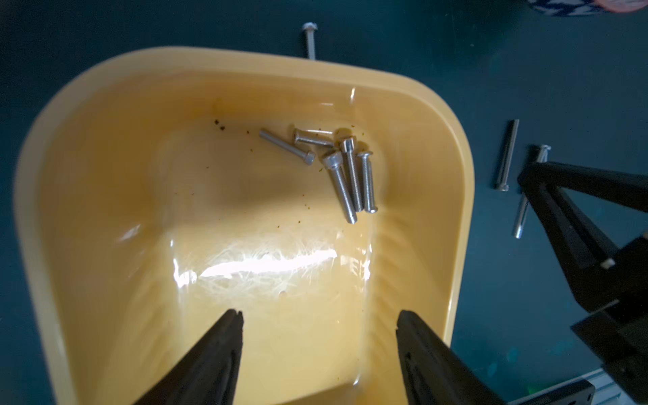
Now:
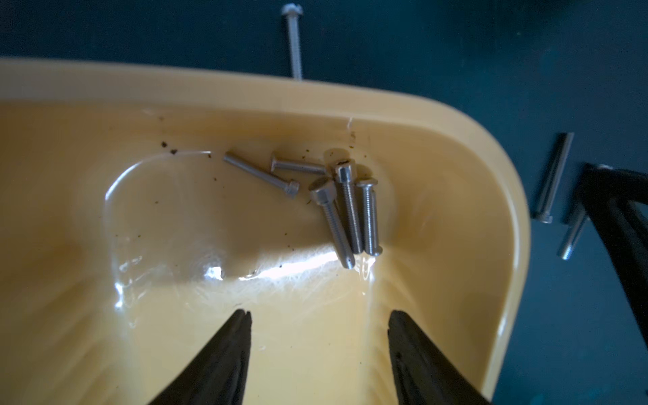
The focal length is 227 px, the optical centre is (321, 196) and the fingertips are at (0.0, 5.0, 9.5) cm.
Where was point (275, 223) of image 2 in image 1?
[295, 186]
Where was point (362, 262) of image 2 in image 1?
[363, 221]
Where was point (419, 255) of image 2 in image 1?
[406, 207]
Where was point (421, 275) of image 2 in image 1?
[408, 221]
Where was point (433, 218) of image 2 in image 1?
[414, 174]
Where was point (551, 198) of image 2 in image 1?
[506, 171]
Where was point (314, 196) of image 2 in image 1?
[326, 162]
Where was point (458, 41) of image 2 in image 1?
[428, 49]
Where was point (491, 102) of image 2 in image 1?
[455, 95]
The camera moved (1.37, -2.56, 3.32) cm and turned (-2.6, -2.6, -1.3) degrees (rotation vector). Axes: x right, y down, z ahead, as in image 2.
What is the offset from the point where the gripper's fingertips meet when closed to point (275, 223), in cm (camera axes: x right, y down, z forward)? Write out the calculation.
Match in image 1: (295, 186)
Lens distortion: small
Corrected for the turn = (295, 186) rotated by (2.6, 2.6, 1.3) degrees = (306, 175)
Disparity in y = 175 − 223 = -48 px
Pixels from centre = 175 − 196 = -21 px
Depth = (focal length × move down − pixels from centre × move ahead) / disparity = (227 × (-2.56) − (-21) × 3.32) / (-48) = (-581.12 − (-69.72)) / (-48) = -511.4 / (-48) = 10.7 cm
Right of the camera = (x − centre x) × depth / focal length = (275 − 321) × 10.7 / 227 = -2.2 cm
Down from the camera = (y − centre y) × depth / focal length = (223 − 196) × 10.7 / 227 = 1.3 cm
Offset = (right, down, depth) − fingertips = (-2.2, 1.3, 10.7) − (0.0, 5.0, 9.5) = (-2.2, -3.7, 1.2) cm
Between the fingers? no
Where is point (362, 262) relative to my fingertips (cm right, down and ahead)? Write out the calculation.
Match in image 1: (363, 221)
Lens distortion: small
Corrected for the turn = (363, 221) rotated by (2.6, 2.6, 1.3) degrees = (373, 212)
Disparity in y = 212 − 262 = -50 px
Pixels from centre = 212 − 196 = 16 px
Depth = (focal length × move down − pixels from centre × move ahead) / disparity = (227 × (-2.56) − 16 × 3.32) / (-50) = (-581.12 − 53.12) / (-50) = -634.24 / (-50) = 12.7 cm
Right of the camera ≈ 2.3 cm
Down from the camera ≈ 3.4 cm
Offset = (right, down, depth) − fingertips = (2.3, 3.4, 12.7) − (0.0, 5.0, 9.5) = (2.3, -1.6, 3.2) cm
Between the fingers? no
